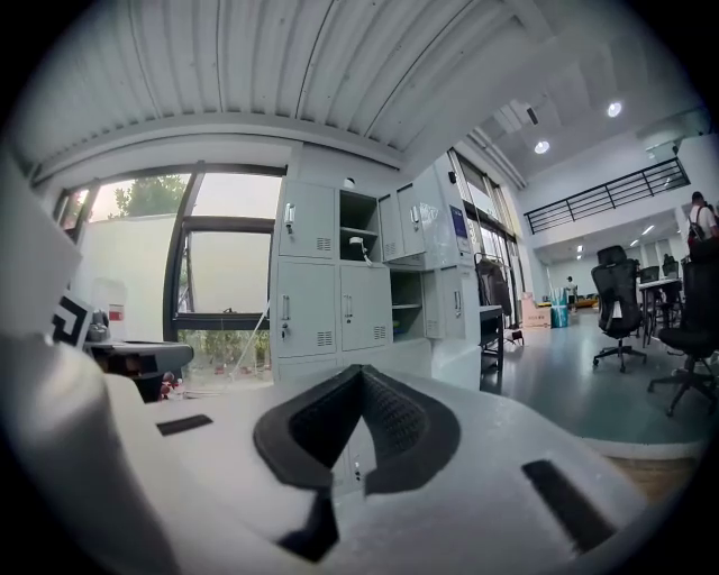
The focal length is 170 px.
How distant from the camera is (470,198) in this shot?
299.0 cm

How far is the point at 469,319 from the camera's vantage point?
1150 mm

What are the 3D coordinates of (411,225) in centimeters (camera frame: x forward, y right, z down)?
(83.5, 26.4, -30.4)

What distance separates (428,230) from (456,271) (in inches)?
18.59

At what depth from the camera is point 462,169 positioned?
314.9 centimetres

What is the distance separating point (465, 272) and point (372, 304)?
5.526 ft

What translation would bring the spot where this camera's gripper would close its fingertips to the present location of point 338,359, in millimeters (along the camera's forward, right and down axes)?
(651, -98, 308)

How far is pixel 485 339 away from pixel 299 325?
1.935 m

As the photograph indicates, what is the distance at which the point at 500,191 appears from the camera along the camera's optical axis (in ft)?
13.872

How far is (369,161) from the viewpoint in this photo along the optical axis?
5.266ft

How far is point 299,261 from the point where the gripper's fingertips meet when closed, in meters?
0.717

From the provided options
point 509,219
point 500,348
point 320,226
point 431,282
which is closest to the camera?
point 320,226

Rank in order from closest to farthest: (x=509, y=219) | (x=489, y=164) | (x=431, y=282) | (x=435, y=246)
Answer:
(x=431, y=282) → (x=435, y=246) → (x=489, y=164) → (x=509, y=219)

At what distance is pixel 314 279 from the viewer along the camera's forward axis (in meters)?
0.767

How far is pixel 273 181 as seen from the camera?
1495 millimetres

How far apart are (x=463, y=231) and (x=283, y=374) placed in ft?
8.342

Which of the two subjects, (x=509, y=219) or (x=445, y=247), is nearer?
(x=445, y=247)

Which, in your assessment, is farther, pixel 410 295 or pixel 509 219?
pixel 509 219

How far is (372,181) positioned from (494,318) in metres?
2.086

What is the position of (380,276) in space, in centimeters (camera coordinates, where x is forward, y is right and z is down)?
(91.8, 10.6, -3.7)

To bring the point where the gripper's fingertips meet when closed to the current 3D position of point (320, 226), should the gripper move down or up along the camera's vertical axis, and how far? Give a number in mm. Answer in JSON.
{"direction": "up", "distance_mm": 342}

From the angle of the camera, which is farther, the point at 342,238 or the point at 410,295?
the point at 410,295

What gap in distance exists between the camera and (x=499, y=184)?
13.920ft

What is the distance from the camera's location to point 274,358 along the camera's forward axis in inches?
25.22

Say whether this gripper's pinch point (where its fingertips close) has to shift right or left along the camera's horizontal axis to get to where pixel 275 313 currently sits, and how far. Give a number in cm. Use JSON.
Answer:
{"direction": "left", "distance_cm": 35.6}

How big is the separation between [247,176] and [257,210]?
0.443 m

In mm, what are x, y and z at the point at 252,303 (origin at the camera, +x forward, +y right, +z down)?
(1338, -955, 178)
